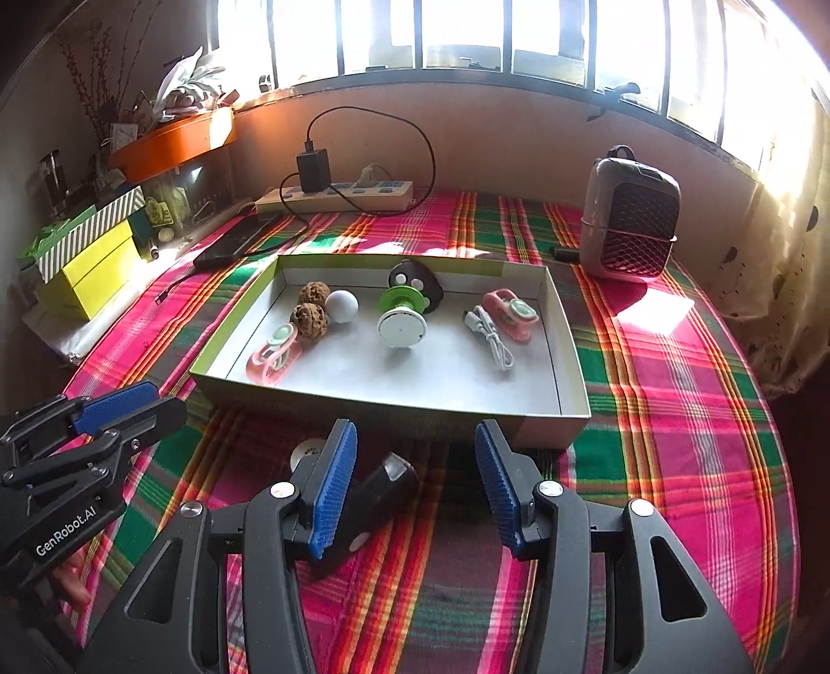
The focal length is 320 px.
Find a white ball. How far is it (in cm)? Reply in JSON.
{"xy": [342, 306], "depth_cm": 23.8}
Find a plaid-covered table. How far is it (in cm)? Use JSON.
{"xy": [674, 393], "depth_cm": 19.0}
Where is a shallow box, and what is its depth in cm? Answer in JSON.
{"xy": [393, 409], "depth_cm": 15.6}
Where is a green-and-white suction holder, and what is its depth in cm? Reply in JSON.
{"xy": [400, 320], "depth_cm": 21.2}
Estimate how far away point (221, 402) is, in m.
0.188
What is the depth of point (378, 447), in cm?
17.6
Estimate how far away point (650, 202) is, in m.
0.225
